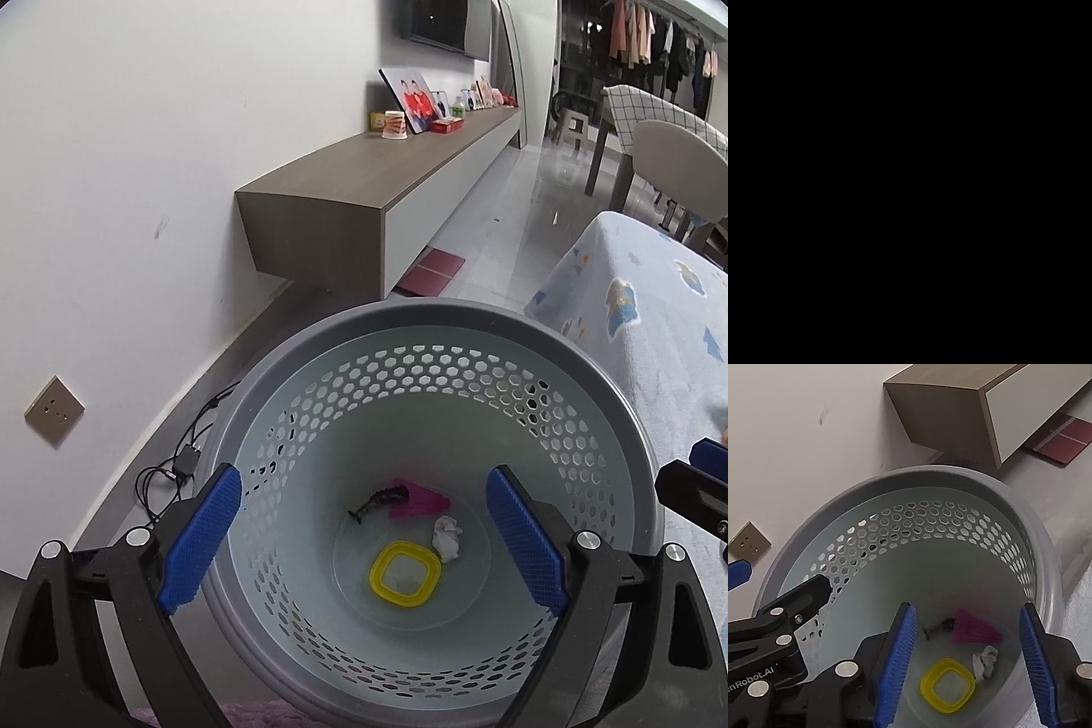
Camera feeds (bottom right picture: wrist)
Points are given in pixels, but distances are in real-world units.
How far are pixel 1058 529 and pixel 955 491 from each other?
1.802ft

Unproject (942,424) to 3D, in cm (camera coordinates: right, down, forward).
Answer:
(6.8, -28.2, 66.0)

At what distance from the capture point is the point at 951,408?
0.590 meters

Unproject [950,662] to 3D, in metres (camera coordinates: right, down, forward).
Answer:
(0.053, 0.166, 0.402)

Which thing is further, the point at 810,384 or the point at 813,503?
the point at 813,503

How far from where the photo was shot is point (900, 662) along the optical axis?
0.315 feet

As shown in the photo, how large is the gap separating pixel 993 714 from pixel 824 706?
98mm

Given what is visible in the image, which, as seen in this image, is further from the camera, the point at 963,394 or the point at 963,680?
the point at 963,394

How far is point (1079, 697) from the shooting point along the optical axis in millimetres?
60

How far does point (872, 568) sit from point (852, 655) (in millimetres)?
112

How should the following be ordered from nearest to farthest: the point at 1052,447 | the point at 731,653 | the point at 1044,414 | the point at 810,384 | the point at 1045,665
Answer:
the point at 1045,665 < the point at 731,653 < the point at 810,384 < the point at 1044,414 < the point at 1052,447

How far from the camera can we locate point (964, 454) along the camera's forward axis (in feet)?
2.251

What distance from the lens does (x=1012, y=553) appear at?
24.8 centimetres

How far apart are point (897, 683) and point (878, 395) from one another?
0.759 m

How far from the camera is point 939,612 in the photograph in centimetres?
43.8

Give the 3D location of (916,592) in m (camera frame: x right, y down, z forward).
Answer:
(0.008, 0.062, 0.401)

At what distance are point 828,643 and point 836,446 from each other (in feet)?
1.739

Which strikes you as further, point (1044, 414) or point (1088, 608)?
point (1044, 414)

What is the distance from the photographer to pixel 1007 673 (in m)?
0.362

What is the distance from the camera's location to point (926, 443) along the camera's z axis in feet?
2.534

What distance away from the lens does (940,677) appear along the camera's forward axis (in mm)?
402

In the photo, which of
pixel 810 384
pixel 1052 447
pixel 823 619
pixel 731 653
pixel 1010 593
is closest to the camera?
pixel 731 653

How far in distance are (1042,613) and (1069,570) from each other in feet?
1.854
